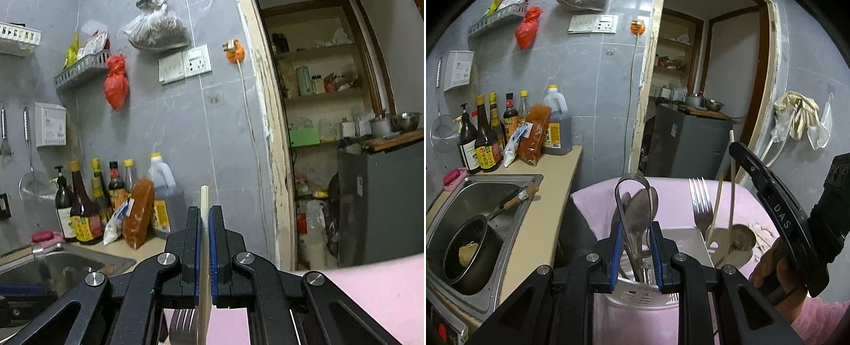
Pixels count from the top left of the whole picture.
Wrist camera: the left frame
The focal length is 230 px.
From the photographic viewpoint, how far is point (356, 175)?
3.176ft

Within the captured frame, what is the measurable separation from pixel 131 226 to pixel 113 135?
1.186 ft

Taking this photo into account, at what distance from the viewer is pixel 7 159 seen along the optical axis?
0.55 metres

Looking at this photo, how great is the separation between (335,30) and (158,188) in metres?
2.00

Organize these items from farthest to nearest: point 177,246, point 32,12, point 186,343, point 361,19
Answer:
point 361,19 → point 32,12 → point 186,343 → point 177,246

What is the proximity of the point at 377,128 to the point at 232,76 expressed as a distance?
97.7 cm

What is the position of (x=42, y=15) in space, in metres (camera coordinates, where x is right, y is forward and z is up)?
(-0.727, 0.612, 0.664)

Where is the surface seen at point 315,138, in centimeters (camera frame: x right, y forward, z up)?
(78.9, 160.6, 24.6)

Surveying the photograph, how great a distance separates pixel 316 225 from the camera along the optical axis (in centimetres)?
141.7

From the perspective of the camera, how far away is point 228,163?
2.125 feet

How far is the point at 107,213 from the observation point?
724mm

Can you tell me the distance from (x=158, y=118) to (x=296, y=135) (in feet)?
4.11

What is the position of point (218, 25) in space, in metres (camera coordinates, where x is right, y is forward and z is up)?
(0.025, 0.585, 0.435)

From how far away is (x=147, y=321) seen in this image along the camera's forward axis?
0.05m

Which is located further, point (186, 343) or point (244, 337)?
point (244, 337)

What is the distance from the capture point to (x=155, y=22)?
1.818ft

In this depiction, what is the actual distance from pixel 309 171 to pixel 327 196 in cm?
29.9

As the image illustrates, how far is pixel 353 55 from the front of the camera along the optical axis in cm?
151.1

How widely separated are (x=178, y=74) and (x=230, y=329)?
65.2 cm

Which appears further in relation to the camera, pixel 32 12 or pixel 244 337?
pixel 32 12

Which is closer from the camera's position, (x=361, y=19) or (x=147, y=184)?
(x=147, y=184)

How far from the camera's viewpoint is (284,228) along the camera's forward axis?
2.081 ft

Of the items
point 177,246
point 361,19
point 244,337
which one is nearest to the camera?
point 177,246
